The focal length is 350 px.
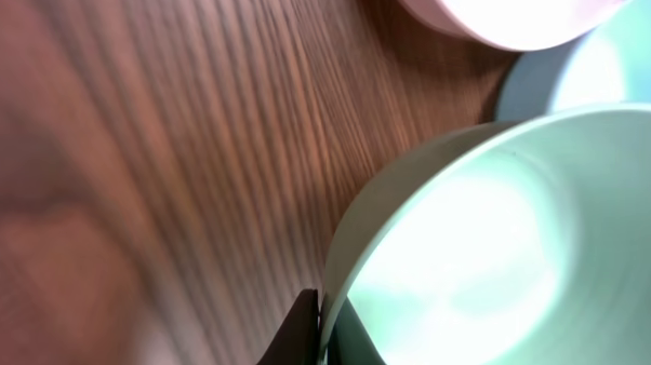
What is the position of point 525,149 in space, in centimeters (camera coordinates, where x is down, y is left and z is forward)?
(-1.1, -6.5, 11.3)

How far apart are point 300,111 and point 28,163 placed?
0.381 ft

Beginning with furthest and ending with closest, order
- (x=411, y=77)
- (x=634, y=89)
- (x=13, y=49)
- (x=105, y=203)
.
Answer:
(x=634, y=89), (x=411, y=77), (x=105, y=203), (x=13, y=49)

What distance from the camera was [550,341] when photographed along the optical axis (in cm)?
12.8

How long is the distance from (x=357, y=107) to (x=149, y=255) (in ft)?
0.408

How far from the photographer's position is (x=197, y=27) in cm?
14.7

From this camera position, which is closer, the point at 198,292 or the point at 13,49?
the point at 13,49

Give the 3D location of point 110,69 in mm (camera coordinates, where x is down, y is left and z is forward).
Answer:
(-46, 88, 142)

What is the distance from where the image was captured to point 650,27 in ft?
0.600

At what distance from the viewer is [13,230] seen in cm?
14.9

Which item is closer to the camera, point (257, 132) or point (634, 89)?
point (257, 132)

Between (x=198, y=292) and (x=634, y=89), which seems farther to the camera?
(x=634, y=89)

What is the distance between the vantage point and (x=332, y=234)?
0.192 metres

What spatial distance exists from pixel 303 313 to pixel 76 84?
13.4cm

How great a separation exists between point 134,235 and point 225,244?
0.042 m

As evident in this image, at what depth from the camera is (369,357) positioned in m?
0.060

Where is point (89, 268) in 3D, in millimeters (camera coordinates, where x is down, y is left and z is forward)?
(40, 110, 162)

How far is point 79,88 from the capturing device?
14.1 cm

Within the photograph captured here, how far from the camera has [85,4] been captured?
0.439 ft

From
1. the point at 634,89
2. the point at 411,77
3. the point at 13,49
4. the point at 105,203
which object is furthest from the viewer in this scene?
the point at 634,89

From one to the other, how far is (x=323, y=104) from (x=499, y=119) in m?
0.101

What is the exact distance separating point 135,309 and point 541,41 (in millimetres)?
223

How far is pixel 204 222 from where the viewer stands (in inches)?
6.73
